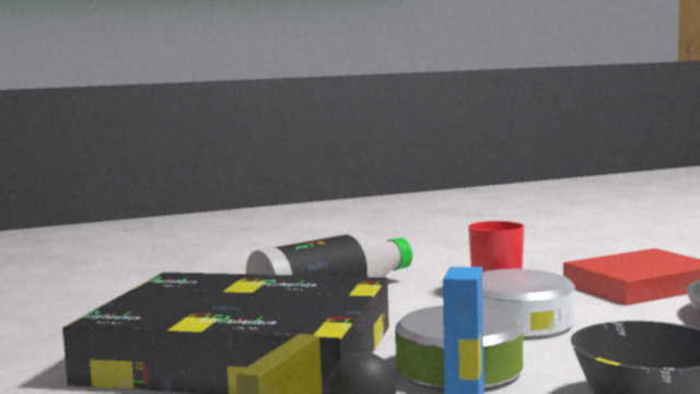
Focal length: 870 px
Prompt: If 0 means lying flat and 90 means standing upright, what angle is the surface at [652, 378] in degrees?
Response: 70°

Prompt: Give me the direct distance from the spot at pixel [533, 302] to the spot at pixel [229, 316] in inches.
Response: 8.7 inches

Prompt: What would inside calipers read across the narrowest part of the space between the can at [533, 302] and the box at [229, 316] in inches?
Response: 2.3 inches

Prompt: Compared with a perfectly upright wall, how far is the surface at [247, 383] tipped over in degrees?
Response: 0°

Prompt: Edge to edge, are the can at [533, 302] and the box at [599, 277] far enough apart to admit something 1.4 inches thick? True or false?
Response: true

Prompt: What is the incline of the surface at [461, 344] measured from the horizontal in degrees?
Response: 90°

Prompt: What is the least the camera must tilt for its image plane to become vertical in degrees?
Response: 9°

